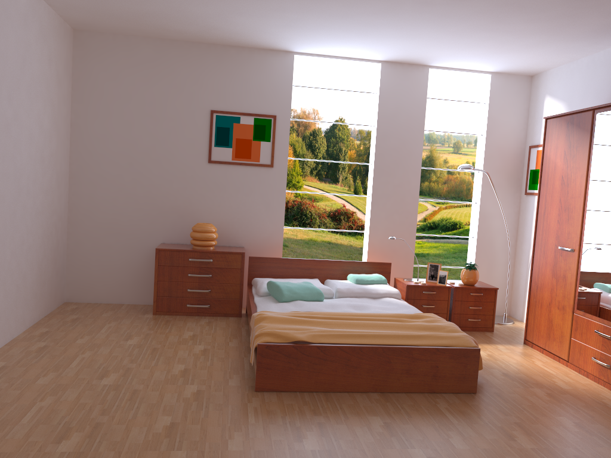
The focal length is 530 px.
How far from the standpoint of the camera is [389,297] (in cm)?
473

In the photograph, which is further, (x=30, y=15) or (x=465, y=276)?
(x=465, y=276)

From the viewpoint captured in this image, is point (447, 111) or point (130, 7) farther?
point (447, 111)

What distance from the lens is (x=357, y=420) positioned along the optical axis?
2.89 meters

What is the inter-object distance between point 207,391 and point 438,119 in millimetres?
5537

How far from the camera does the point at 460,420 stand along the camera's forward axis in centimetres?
298

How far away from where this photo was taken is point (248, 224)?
5.33m

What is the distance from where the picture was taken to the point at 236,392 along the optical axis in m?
3.17

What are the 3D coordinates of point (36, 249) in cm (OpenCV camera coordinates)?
(-218, 17, 429)

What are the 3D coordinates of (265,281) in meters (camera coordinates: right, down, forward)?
(-0.35, 0.47, 4.68)

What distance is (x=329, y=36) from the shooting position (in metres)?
4.64

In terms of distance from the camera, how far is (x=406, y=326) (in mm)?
3678

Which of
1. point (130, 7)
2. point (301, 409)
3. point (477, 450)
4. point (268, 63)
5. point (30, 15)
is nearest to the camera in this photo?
point (477, 450)

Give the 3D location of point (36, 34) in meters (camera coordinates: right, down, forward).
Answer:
(-2.06, -1.49, 4.05)

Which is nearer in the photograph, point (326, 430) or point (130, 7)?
point (326, 430)

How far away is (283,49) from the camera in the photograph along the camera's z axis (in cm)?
520

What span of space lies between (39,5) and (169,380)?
9.95 ft

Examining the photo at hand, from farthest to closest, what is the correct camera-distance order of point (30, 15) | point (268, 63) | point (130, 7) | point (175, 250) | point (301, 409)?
point (268, 63) > point (175, 250) > point (130, 7) > point (30, 15) > point (301, 409)

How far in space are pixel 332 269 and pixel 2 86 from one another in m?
3.15

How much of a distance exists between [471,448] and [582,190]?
2.34 m

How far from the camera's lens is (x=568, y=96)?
4989 millimetres

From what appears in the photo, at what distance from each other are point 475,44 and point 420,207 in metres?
3.22

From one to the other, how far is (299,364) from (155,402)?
861 millimetres
